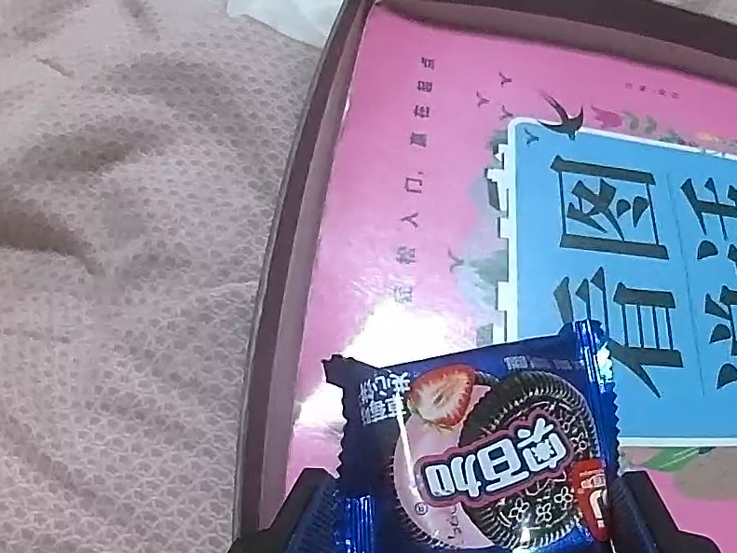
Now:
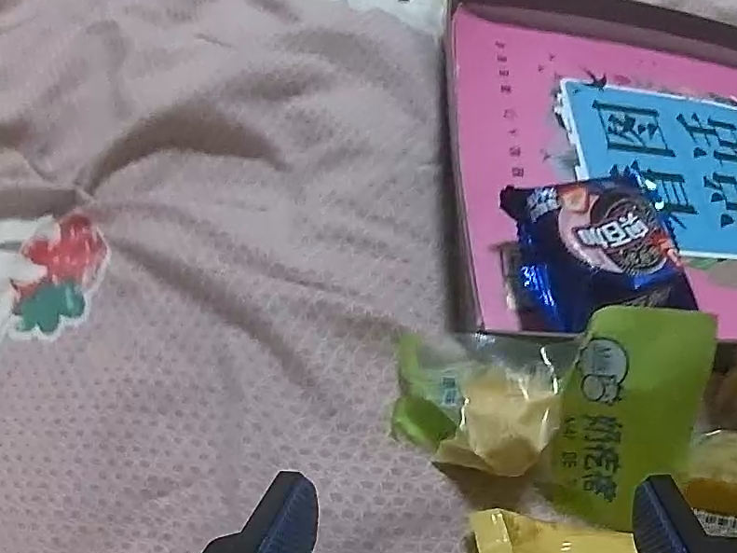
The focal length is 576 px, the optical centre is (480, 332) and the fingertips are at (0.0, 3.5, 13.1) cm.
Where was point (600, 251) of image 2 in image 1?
[460, 508]
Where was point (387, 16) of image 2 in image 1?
[265, 24]
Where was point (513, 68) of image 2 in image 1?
[438, 102]
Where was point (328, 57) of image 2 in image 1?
[166, 99]
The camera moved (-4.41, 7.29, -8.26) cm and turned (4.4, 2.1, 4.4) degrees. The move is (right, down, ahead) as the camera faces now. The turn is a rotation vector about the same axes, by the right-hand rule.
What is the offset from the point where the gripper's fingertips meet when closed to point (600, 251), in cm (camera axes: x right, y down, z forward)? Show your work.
Match in image 1: (460, 508)
Lens distortion: small
With the camera's turn undone = (460, 508) rotated by (-4.4, -2.1, -4.4) degrees = (454, 560)
Disparity in y = 560 − 251 = 309 px
Pixels from centre = 560 − 332 = 228 px
Depth = (focal length × move down − pixels from centre × move ahead) / disparity = (576 × 7.29 − 228 × (-8.26)) / 309 = (4199.04 − (-1883.28)) / 309 = 6082.32 / 309 = 19.7 cm
Right of the camera = (x − centre x) × depth / focal length = (600 − 480) × 19.7 / 576 = 4.1 cm
Down from the camera = (y − centre y) × depth / focal length = (251 − 332) × 19.7 / 576 = -2.8 cm
From the fingertips = (right, down, depth) − fingertips = (4.1, -2.8, 19.7) − (0.0, 3.5, 13.1) = (4.1, -6.3, 6.6) cm
Between the fingers? no
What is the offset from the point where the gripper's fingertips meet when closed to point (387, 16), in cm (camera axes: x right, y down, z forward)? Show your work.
Match in image 1: (265, 24)
Lens distortion: too large to triangulate
Depth by eye ≈ 25.8 cm
Right of the camera ≈ -4.7 cm
Down from the camera ≈ -16.0 cm
From the fingertips = (right, down, depth) − fingertips = (-4.7, -16.0, 25.8) − (0.0, 3.5, 13.1) = (-4.7, -19.5, 12.7) cm
Between the fingers? no
